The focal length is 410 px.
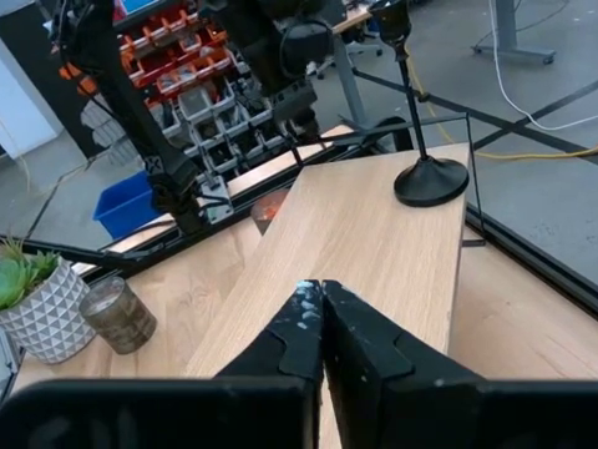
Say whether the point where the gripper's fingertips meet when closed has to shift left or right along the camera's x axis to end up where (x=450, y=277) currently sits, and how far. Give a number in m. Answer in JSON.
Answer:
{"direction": "right", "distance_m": 0.106}

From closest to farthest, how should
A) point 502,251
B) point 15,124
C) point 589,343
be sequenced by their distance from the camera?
point 589,343
point 502,251
point 15,124

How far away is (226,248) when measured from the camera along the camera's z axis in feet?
2.37

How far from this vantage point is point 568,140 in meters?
2.10

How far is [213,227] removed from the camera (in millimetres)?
774

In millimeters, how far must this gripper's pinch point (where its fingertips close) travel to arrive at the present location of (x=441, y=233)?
257

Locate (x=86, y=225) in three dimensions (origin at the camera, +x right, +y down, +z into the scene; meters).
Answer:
(-1.750, 0.005, 3.207)

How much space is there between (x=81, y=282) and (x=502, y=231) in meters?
0.64

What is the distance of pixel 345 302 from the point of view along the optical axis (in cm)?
8.8

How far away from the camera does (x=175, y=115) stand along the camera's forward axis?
7.979 feet

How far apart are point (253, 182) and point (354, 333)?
83.3 cm

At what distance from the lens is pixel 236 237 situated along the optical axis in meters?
0.74

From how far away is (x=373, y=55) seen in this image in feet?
14.56

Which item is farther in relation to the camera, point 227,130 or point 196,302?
point 227,130

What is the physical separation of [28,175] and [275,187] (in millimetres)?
5314

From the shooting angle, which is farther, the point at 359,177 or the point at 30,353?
the point at 30,353

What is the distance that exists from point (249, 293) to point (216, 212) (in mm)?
457

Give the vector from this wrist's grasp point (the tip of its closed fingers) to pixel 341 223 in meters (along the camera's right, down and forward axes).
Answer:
(0.037, -0.020, 0.289)

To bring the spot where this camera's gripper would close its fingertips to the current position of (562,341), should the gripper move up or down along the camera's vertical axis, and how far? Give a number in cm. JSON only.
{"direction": "down", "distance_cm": 8.9}

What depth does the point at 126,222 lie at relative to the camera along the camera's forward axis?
2436mm

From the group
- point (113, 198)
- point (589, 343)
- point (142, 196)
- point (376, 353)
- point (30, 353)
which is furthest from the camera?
point (113, 198)

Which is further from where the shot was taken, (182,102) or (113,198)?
(113,198)

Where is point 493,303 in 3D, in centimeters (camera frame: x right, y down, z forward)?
(20.9, 8.5, 44.0)

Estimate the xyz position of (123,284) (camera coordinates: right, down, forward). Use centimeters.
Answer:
(-26.0, 9.0, 58.2)

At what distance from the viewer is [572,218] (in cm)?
165.9

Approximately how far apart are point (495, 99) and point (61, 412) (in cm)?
314.2

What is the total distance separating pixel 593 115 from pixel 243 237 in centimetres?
229.2
